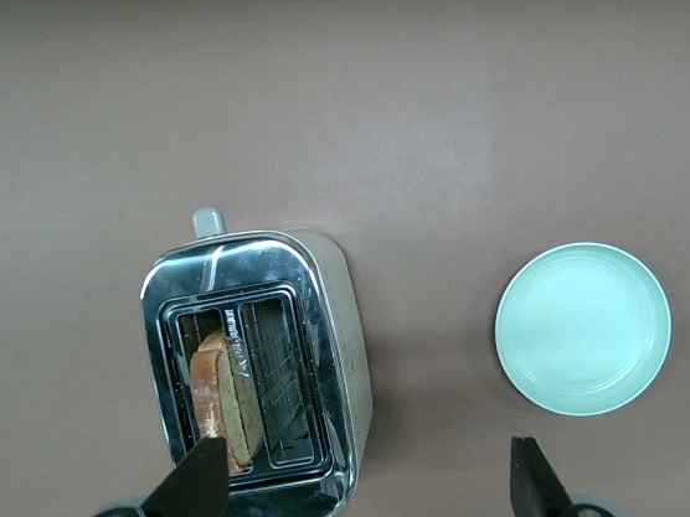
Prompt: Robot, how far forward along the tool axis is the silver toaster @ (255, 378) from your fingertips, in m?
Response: 0.233 m.

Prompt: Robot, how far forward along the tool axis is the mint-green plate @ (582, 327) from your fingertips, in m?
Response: 0.390 m.

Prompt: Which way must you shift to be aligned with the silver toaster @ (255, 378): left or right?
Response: Left.

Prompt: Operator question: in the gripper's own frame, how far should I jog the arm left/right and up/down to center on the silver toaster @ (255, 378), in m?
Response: 0.112 m to the left and 0.053 m down.

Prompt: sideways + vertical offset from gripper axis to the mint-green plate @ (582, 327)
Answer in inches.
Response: 8.7 in to the right and 1.7 in down.

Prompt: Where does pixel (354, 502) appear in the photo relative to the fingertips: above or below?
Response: Below.

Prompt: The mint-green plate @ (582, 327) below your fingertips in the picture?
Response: No.

